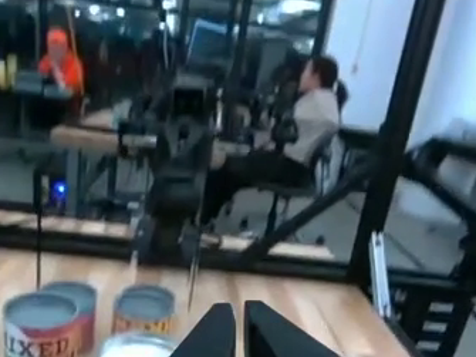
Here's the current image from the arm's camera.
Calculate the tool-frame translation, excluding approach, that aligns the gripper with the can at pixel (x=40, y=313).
0.15 m to the left; 0.14 m down.

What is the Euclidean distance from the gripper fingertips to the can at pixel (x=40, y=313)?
0.34 m.

